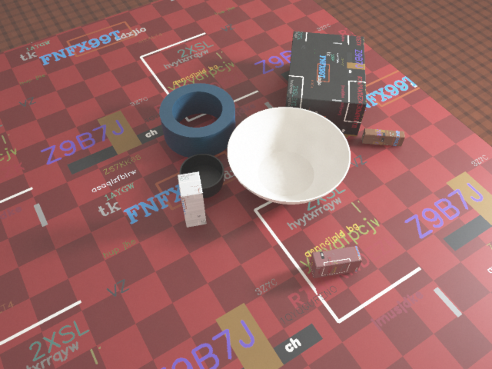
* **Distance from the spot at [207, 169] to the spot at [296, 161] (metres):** 0.134
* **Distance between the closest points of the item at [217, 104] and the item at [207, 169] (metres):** 0.013
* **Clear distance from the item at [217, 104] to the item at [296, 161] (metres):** 0.019
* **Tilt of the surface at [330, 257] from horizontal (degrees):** 0
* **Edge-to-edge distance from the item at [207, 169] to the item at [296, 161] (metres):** 0.018
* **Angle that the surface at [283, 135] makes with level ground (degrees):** 43
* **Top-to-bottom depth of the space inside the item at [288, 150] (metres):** 0.050
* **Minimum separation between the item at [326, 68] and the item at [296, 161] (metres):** 0.005
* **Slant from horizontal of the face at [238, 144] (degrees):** 55
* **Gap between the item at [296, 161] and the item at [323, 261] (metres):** 0.065
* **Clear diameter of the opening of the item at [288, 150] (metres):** 0.166
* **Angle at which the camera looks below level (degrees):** 54
